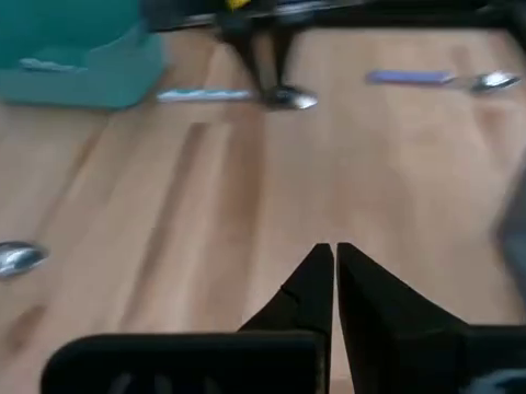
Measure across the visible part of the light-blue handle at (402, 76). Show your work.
Actual span ≈ 10.4 cm
Edges: (367, 76), (453, 78)
Span in the image = √((453 - 367)² + (78 - 76)²) = 86 px
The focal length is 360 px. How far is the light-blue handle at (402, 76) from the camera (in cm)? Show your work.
Depth = focal length × actual span / span in the image = 360 × 10.4 / 86 = 43.5 cm
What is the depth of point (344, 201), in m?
0.314
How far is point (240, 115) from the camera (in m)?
0.391
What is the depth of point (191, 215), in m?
0.305
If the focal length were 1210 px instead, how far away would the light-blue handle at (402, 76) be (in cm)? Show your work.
Depth = focal length × actual span / span in the image = 1210 × 10.4 / 86 = 146.3 cm
